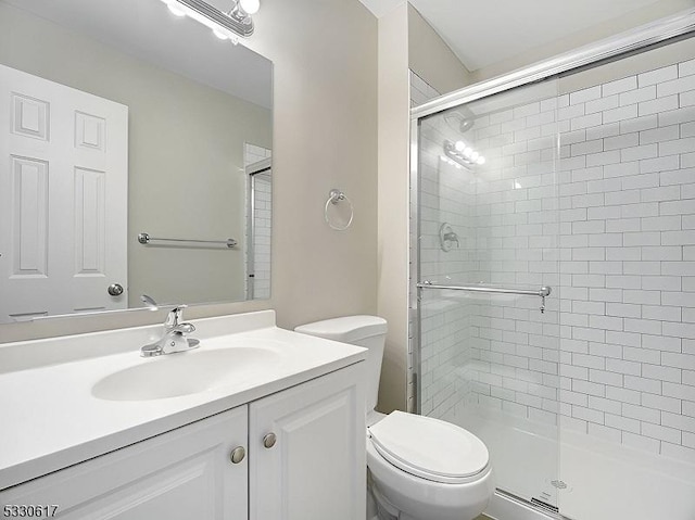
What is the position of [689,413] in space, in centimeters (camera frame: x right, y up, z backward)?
(183, -82, -185)

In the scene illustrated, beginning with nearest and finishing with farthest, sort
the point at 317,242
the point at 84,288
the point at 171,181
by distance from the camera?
1. the point at 84,288
2. the point at 171,181
3. the point at 317,242

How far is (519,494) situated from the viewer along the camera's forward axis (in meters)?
1.57

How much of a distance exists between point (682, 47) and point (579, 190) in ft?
2.83

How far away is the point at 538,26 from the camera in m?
2.15

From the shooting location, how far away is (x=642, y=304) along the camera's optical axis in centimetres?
201

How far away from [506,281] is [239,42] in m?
1.63

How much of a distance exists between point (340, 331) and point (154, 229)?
2.58 feet

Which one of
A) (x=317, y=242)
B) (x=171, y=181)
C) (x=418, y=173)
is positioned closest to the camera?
(x=171, y=181)

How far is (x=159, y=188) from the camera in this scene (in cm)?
114

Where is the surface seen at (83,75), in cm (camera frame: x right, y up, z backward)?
(-76, 53, -99)

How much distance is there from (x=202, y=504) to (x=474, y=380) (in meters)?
1.71

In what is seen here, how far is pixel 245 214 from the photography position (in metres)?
1.36

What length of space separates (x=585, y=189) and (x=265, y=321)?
2.13 metres

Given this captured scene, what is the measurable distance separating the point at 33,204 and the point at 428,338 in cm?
177

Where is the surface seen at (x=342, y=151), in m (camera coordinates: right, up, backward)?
(-0.03, 0.57, -1.81)

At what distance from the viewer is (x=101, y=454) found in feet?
1.78

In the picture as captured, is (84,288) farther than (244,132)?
No

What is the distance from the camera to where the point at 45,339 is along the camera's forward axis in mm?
902

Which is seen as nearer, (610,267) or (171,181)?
(171,181)

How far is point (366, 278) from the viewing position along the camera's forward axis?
77.6 inches

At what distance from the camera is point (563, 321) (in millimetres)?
2264
